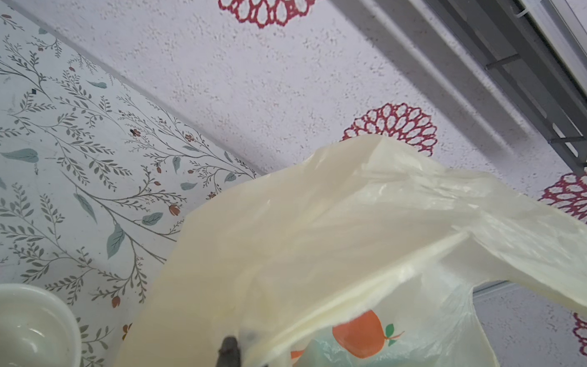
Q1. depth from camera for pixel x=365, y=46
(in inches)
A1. 17.6

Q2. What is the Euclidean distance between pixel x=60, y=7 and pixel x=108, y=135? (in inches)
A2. 8.9

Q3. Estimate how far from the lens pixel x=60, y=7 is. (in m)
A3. 0.383

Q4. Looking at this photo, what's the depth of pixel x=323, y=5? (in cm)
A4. 41.3

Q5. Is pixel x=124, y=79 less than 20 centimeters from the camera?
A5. no

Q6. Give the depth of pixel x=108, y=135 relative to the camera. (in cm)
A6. 34.2

